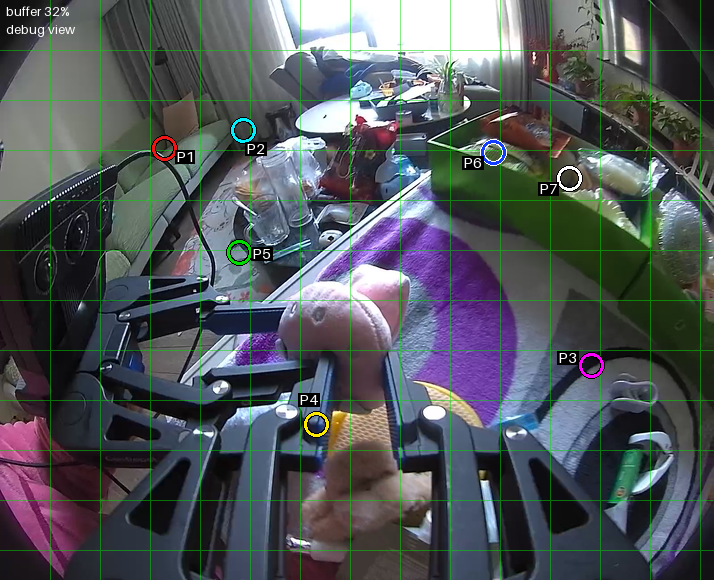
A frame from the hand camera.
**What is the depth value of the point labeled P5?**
Looks like 1161 mm.

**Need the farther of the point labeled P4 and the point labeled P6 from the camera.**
The point labeled P6 is further.

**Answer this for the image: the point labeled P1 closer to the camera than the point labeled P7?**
no

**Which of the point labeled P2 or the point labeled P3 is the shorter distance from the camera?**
The point labeled P3 is the nearer one.

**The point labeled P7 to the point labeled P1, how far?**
Estimated: 2647 mm.

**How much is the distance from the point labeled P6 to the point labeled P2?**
2496 mm or so.

